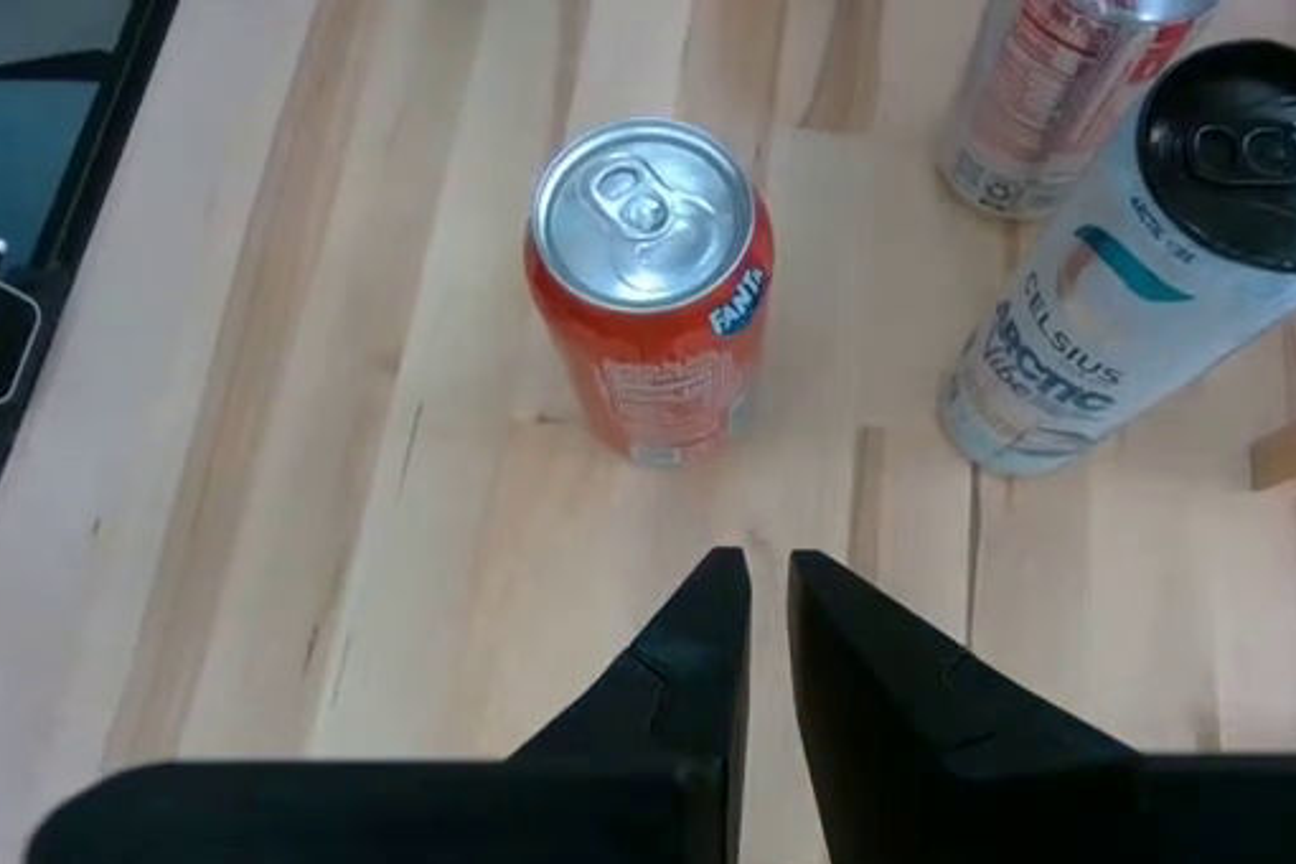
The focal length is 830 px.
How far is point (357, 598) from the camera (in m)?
0.295
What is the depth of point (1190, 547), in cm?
29.7
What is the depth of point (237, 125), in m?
0.351
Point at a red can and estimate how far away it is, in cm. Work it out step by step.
Pixel: (651, 232)
Edges: (553, 335), (771, 238)
Apparent span = sqrt((771 - 553)^2 + (335 - 238)^2) = 239 px
Actual span: about 6.0 cm
Distance from the camera = focal length * actual span / apparent span = 830 * 6.0 / 239 = 20.8 cm
